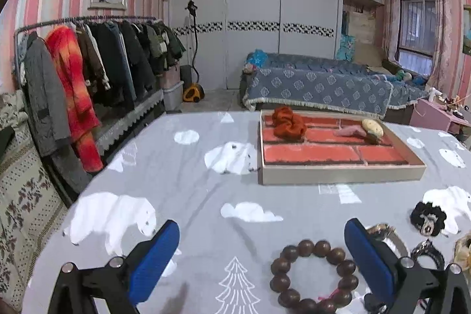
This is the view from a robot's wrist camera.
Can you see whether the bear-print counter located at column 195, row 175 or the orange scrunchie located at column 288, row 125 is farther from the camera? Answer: The orange scrunchie.
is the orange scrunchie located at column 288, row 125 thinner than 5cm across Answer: Nope.
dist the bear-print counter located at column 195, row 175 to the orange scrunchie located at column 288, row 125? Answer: Approximately 23.0cm.
